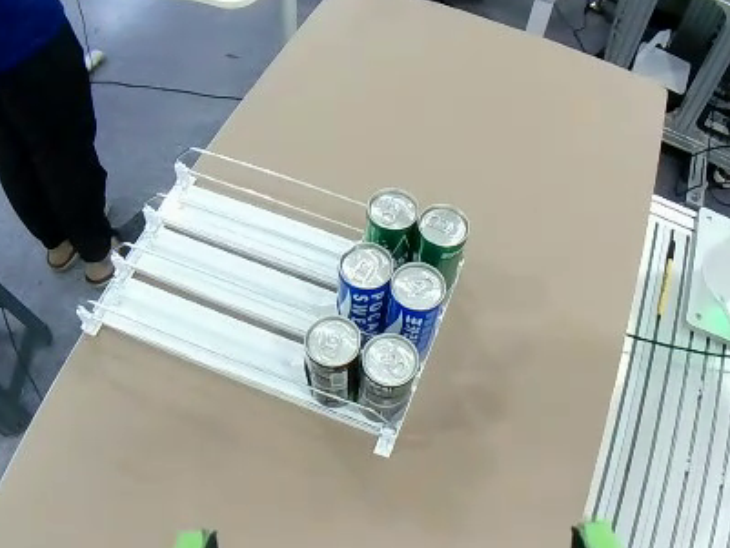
Q: depth from camera for the dispenser located at x=223, y=248
Report lengths in millimetres. Just the number.
A: 778
Q: How far does the camera sit from pixel x=193, y=477, in millimetres? Just the number.
A: 638
Q: At what distance from the camera does pixel x=537, y=266 appear, in millimetres? Just the number.
A: 794
